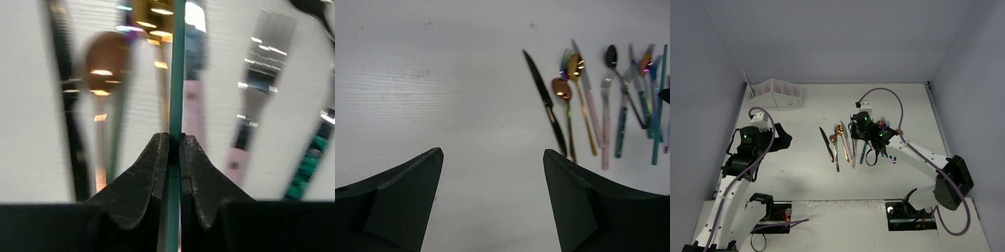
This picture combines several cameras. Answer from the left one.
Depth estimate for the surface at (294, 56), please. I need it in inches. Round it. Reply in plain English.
Looks like 11in.
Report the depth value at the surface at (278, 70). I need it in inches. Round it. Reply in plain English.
Maybe 11in.
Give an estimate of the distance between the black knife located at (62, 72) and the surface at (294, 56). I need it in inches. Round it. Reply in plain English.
They're about 7in apart.
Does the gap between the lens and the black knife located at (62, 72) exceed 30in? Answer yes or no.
No
